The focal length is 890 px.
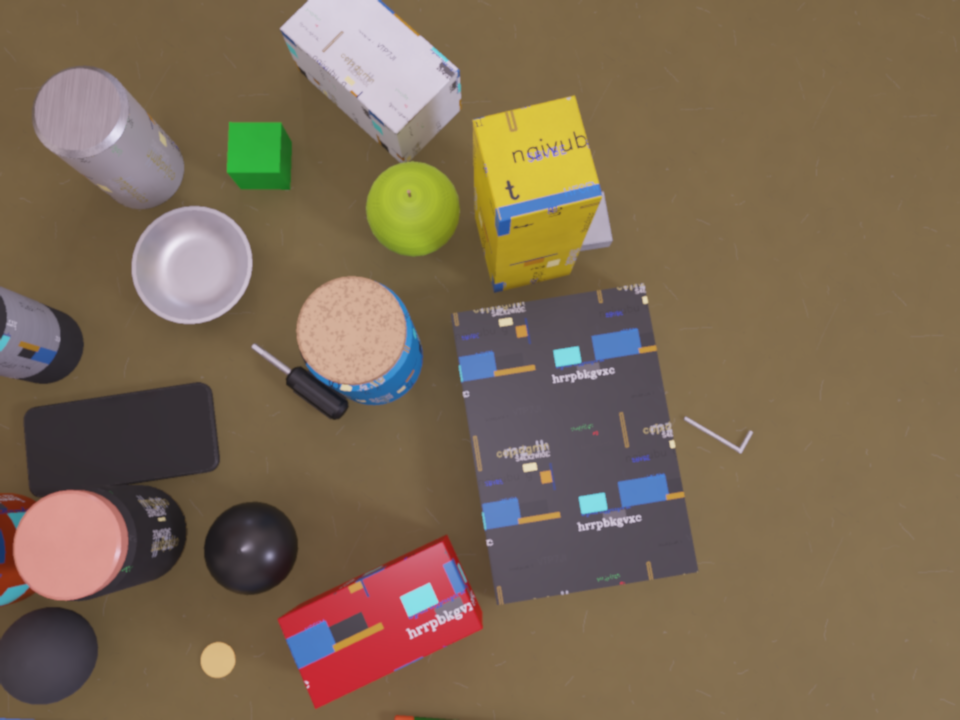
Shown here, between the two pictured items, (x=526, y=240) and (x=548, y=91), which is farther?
(x=548, y=91)

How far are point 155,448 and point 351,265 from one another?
0.679 ft

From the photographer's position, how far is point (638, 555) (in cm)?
65.1

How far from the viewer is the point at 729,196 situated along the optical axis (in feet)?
2.360

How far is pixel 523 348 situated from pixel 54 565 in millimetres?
348

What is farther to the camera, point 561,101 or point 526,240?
point 526,240

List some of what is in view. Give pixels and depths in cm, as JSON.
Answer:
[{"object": "can", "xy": [107, 137], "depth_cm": 59.9}, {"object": "ball", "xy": [251, 548], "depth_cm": 61.7}]

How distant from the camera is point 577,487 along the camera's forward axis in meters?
0.657

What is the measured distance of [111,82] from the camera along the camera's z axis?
60.4 cm

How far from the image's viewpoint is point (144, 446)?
68.4 cm

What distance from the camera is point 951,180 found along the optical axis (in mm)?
721

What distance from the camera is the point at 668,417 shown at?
0.664 metres

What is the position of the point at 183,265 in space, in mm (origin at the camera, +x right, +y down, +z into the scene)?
(-236, -75, 708)

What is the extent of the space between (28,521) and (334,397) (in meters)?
0.222

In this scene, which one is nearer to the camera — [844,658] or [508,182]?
[508,182]

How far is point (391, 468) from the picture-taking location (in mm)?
690

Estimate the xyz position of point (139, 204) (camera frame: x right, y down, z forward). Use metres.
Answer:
(-0.268, -0.123, 0.702)

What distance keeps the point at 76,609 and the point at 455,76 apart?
0.493 metres
